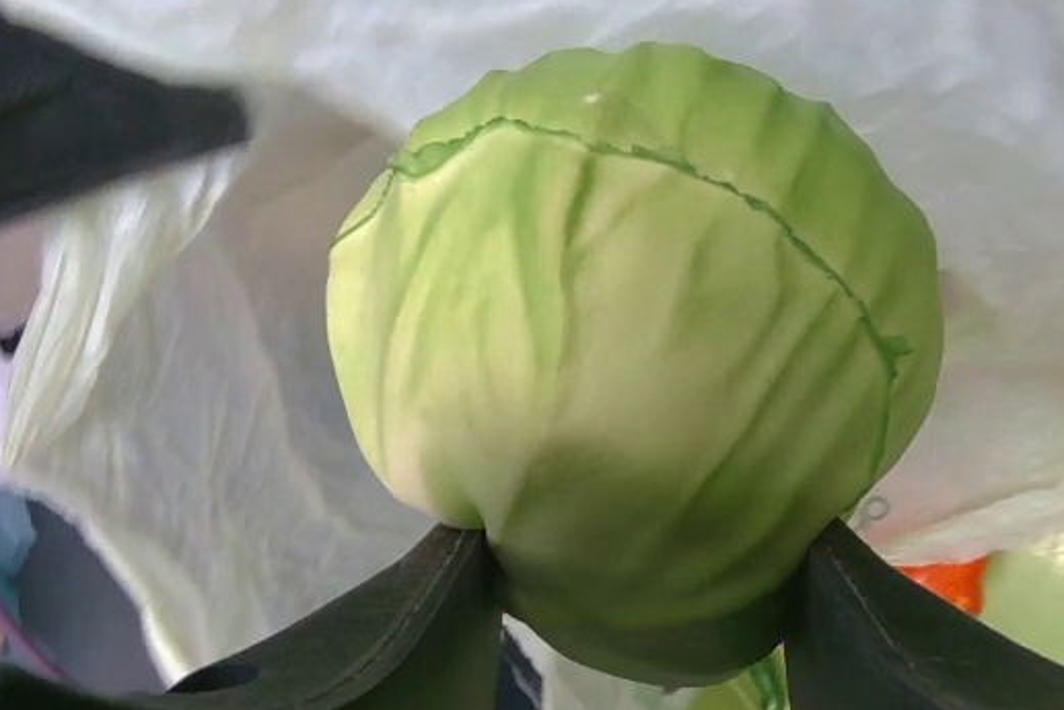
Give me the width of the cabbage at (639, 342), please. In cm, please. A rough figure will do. Looks like 7 cm.
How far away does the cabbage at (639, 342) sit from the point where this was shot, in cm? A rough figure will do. Around 10 cm.
